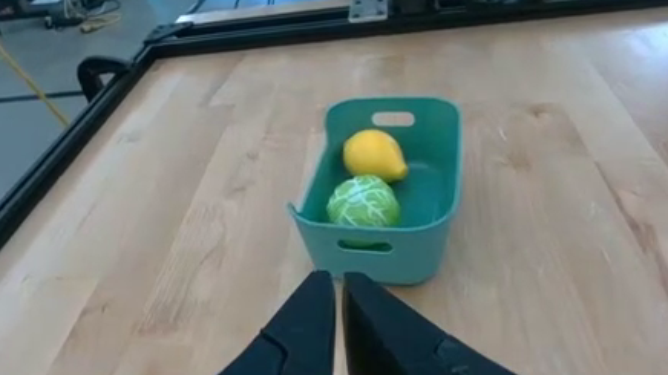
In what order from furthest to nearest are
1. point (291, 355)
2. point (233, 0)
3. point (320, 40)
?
point (233, 0) → point (320, 40) → point (291, 355)

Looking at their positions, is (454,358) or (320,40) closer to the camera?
(454,358)

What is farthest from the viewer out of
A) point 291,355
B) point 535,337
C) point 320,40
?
point 320,40

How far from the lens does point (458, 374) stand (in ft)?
0.208

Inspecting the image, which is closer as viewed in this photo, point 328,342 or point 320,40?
point 328,342

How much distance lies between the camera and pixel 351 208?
327 mm

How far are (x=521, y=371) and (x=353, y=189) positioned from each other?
14.8cm

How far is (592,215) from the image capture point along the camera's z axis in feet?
1.173

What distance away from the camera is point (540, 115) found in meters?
0.466

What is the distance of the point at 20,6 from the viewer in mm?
3826

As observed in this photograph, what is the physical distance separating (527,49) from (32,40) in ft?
13.095

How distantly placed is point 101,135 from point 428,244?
0.411 m

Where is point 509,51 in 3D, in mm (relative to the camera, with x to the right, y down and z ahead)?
(194, -151, 575)

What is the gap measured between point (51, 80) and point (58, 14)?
1146mm

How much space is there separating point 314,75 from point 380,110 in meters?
0.209

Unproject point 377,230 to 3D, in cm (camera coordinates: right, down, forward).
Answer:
(2.4, 2.5, 28.5)

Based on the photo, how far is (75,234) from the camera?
402mm

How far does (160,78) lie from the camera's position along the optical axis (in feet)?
2.104

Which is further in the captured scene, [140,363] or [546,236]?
[546,236]

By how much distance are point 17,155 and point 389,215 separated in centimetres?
242.5

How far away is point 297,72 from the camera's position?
0.604m

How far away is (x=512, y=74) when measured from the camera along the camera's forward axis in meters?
0.533

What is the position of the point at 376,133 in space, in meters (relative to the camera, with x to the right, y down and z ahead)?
(0.032, -0.041, 0.392)
